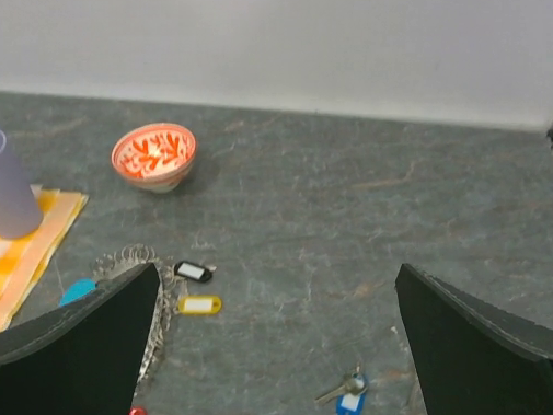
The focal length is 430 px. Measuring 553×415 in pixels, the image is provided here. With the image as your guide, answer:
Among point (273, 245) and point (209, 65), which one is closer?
point (273, 245)

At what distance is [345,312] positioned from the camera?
1.540 ft

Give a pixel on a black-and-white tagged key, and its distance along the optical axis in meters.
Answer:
[193, 271], 0.511 meters

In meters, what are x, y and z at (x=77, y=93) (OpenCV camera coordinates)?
(-0.375, -0.215, 0.808)

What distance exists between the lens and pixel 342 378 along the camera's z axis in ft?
1.379

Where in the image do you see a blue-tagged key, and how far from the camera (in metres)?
[348,401], 0.403 metres

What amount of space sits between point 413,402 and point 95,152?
1.867 feet

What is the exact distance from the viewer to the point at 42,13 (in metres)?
0.714

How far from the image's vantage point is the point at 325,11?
0.630 m

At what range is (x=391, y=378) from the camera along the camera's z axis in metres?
0.417

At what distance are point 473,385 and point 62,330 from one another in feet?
0.291

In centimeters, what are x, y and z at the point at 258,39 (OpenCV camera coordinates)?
(-2.8, -26.6, 68.0)

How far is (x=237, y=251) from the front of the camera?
53.3 cm

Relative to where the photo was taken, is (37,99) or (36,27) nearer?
(36,27)

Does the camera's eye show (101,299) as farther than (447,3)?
No

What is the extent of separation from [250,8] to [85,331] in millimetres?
641

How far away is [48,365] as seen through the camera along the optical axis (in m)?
0.081

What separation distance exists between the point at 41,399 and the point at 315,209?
0.506 meters

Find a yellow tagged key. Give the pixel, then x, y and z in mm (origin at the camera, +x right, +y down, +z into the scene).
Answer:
(199, 304), at (-86, 109, 480)

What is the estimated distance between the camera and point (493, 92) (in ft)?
2.206
